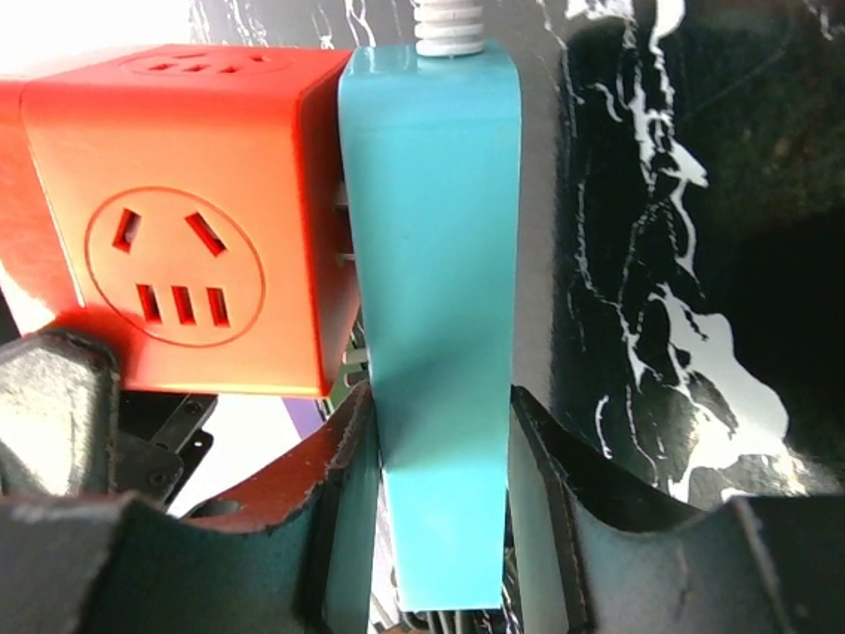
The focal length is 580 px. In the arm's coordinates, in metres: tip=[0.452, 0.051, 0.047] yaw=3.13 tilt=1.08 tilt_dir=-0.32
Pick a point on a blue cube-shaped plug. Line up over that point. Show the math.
Blue cube-shaped plug: pixel (432, 126)
Spot straight below the gripper: (569, 348)
Error right in the image ≈ 0.015 m, after correcting for the viewing angle (in raw pixels, the point is left of the landing spot)
Error up in the image ≈ 0.072 m
Image right, in the arm's axes = (cos(yaw), sin(yaw)) = (cos(3.13), sin(3.13)) = (-1.000, 0.012)
Image up, in the arm's axes = (-sin(yaw), cos(yaw)) = (-0.012, -1.000)
Move = error right × image right + error up × image up = 0.015 × (-1.000, 0.012) + 0.072 × (-0.012, -1.000) = (-0.016, -0.072) m
Goal = tip + move = (0.452, 0.051) + (-0.016, -0.072) = (0.436, -0.021) m
Length of the move = √((-0.016)² + (-0.072)²) = 0.074 m
Lined up already (within 0.02 m)? 0.074 ≥ 0.02, so no
